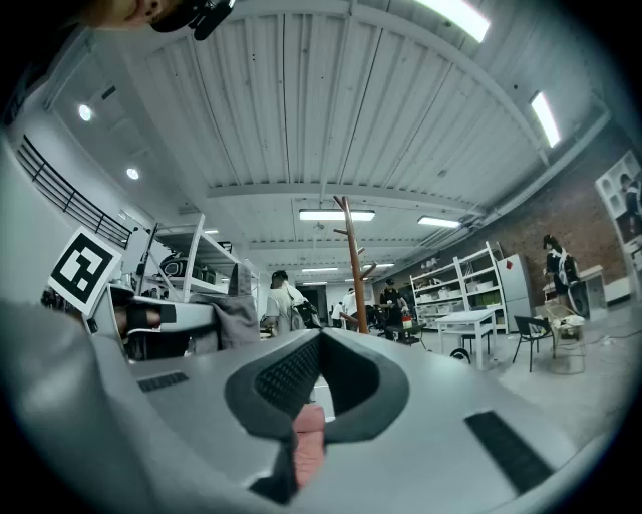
What's the camera's distance to the spot at pixel (x=186, y=229)? Reply in plain English. Close to 3.4 ft.
What's the camera's distance to the coat rack at (x=353, y=262)? Reply in plain English. Close to 1.9 ft.
What's the camera's distance to the spot at pixel (x=264, y=271)? Reply in plain English. Close to 14.3 ft.
What's the camera's distance to the spot at pixel (x=401, y=220)? Reply in plain English. Close to 9.6 ft.
What's the camera's distance to the spot at pixel (x=342, y=259)? Reply in plain English. Close to 15.0 ft.
What's the camera's distance to the spot at pixel (x=427, y=292)? Reply in plain English. Close to 13.5 ft.
